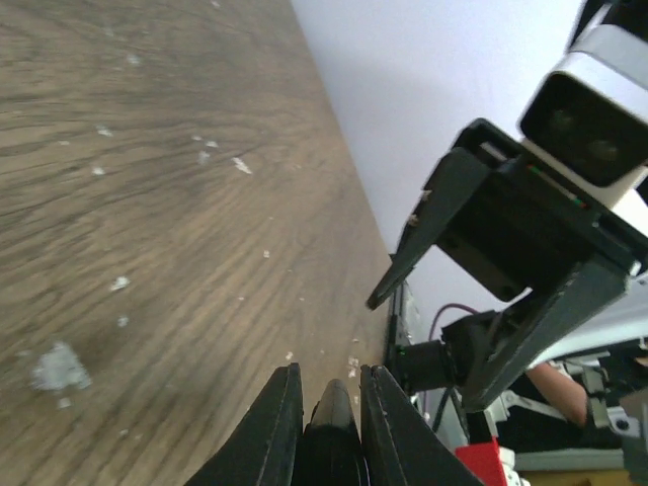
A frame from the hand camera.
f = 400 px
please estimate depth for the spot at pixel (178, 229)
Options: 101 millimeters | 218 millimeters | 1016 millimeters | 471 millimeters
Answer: 218 millimeters
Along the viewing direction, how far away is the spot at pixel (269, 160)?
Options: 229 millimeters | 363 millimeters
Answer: 363 millimeters
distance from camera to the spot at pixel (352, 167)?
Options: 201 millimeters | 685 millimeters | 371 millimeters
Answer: 685 millimeters
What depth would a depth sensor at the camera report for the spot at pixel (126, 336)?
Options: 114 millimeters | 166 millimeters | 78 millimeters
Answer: 166 millimeters
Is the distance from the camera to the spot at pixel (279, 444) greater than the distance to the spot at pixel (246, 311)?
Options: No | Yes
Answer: No
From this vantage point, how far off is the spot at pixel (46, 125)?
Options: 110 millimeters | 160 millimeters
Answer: 160 millimeters
